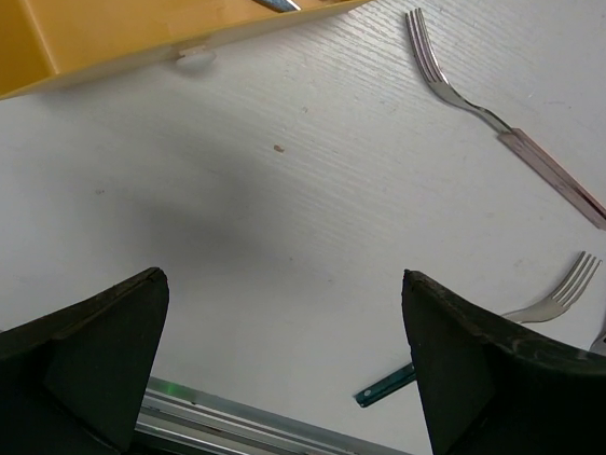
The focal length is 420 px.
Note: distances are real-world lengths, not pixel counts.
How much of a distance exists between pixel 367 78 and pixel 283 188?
88 millimetres

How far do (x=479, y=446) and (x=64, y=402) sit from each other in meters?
0.085

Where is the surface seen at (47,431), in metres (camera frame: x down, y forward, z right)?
(0.039, 0.079, -0.049)

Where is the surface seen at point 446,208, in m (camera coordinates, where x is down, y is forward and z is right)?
(-0.013, 0.298, 0.101)

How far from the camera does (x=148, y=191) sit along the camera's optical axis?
0.915 feet

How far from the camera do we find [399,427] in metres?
0.374

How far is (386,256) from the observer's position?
30.9 cm

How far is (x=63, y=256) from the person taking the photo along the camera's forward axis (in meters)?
0.292

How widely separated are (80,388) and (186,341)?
24.3 cm

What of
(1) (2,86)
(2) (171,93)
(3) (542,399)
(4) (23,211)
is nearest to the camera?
(3) (542,399)

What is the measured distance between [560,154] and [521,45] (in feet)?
0.262

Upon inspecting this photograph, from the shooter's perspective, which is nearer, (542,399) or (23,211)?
(542,399)

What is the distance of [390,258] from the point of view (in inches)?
12.19

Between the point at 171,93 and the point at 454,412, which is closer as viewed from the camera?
the point at 454,412

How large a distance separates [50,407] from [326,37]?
0.771ft

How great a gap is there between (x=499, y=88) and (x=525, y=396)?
25.0cm

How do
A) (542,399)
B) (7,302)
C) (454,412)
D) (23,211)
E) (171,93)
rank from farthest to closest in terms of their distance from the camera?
(7,302) → (23,211) → (171,93) → (454,412) → (542,399)

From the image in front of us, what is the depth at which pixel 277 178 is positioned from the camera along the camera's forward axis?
11.10 inches

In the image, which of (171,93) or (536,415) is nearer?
(536,415)

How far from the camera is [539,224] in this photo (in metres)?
0.308

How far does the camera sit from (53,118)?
0.258m

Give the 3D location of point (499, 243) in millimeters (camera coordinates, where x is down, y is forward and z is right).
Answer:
(11, 312, 145)

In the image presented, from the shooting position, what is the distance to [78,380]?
9.0 centimetres
